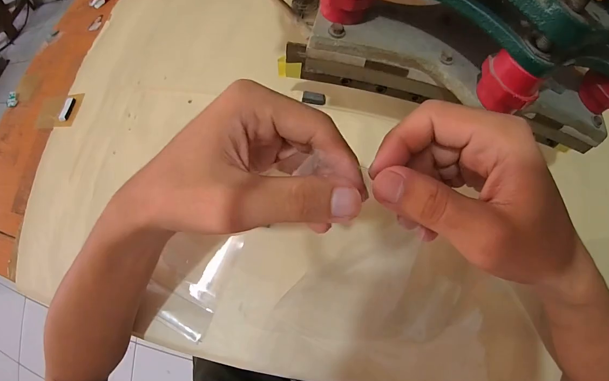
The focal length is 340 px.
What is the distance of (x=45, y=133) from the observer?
0.330 meters

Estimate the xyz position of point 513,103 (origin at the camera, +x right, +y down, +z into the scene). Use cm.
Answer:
(12.2, -5.5, 16.7)

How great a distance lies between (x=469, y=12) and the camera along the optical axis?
0.511 feet

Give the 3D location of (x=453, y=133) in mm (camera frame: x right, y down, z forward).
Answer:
(64, -26, 134)

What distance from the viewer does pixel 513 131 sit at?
0.399ft

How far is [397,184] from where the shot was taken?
0.470ft

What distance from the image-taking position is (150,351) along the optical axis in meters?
1.028

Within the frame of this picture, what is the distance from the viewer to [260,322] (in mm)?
261

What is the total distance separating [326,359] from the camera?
254 mm

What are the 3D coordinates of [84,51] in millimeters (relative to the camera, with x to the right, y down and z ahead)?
(-316, -208, 374)

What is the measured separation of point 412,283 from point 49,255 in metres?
0.365

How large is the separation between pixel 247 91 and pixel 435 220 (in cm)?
10.0

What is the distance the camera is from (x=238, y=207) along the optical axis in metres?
0.133

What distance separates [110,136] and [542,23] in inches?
15.20

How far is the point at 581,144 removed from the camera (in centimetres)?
22.3

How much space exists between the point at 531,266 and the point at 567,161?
0.334 meters

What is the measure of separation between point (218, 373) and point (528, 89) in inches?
21.03

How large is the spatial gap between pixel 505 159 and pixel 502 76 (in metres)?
0.074
